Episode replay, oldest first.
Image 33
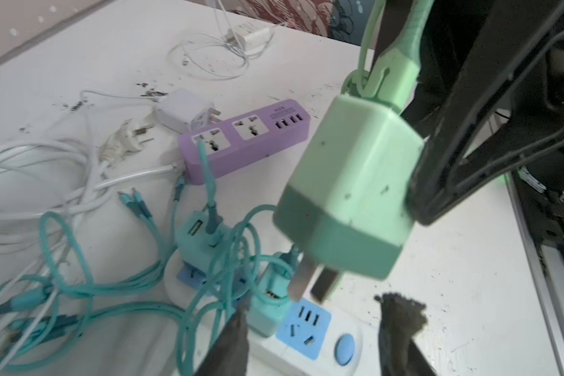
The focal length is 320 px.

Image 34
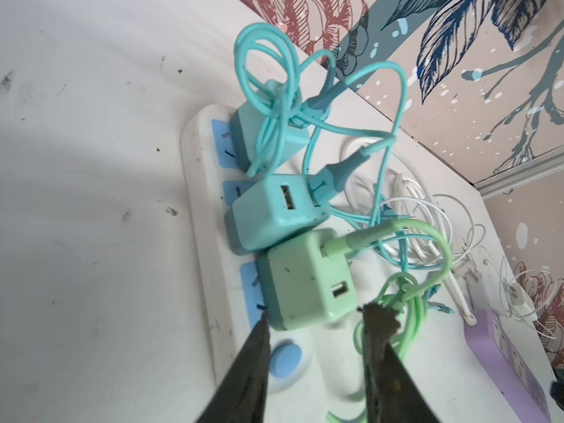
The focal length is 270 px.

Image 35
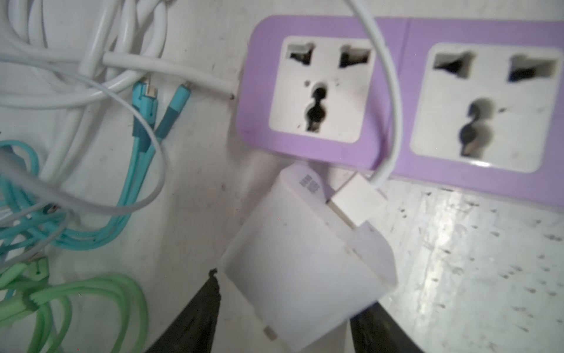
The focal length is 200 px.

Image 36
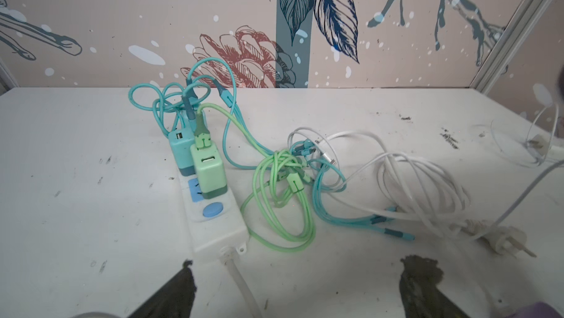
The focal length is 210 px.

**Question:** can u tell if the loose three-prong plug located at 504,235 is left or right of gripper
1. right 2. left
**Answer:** 1

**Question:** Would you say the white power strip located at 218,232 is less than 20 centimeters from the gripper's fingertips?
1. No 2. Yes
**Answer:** 2

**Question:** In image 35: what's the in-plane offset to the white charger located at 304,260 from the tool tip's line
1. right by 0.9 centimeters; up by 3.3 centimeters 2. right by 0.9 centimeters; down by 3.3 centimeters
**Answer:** 1

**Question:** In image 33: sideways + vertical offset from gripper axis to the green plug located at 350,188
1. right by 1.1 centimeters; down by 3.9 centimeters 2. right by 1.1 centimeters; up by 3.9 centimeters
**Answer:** 2

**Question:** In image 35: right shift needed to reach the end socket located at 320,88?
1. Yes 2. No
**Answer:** 1

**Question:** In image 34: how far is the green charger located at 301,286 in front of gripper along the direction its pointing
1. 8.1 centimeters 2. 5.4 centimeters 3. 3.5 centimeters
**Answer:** 3

